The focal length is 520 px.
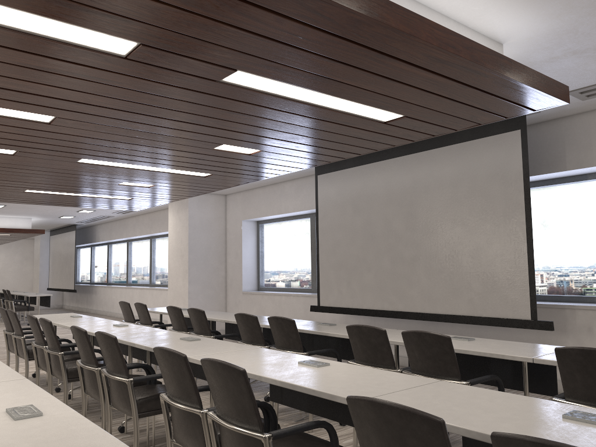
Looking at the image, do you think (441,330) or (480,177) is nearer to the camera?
(480,177)

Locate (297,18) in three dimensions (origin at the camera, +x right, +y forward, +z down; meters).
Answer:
(0.00, 2.34, -0.93)

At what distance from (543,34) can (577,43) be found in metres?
0.35

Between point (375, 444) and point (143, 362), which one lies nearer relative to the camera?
point (375, 444)

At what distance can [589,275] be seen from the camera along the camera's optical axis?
5693 mm

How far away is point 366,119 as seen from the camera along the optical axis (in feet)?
12.9

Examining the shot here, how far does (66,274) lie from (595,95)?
16.8 metres

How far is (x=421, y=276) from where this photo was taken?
6.15 meters

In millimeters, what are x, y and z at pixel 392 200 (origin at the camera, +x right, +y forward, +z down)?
(1199, 6545, -294)

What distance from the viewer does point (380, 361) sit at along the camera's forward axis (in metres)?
3.62

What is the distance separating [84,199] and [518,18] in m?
6.73

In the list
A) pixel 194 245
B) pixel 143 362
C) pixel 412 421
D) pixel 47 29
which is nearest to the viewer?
pixel 412 421

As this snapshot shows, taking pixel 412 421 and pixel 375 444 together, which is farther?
pixel 375 444

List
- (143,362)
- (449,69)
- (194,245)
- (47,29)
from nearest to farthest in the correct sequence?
(47,29), (449,69), (143,362), (194,245)

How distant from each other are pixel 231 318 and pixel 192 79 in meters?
3.56

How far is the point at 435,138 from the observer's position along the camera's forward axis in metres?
6.08

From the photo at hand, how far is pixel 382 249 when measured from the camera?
21.8ft

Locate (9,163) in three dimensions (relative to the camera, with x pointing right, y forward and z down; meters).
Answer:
(-2.98, 5.32, -0.62)

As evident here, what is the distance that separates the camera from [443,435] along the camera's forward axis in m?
1.42

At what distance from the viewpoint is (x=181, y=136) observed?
434 cm

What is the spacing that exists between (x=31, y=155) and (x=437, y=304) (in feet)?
15.0

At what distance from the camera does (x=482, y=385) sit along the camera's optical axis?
19.2ft

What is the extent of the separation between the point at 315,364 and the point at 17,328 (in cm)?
432
